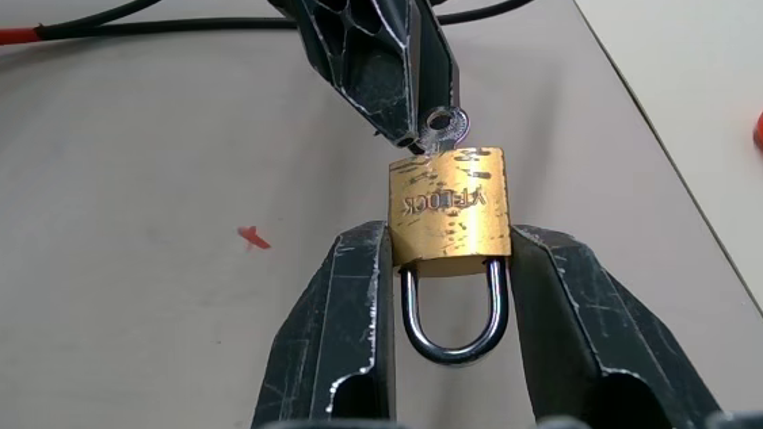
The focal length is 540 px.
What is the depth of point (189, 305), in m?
0.200
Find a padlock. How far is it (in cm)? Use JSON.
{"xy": [447, 195], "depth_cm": 10.2}
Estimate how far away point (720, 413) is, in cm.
6.2
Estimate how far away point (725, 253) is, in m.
0.238
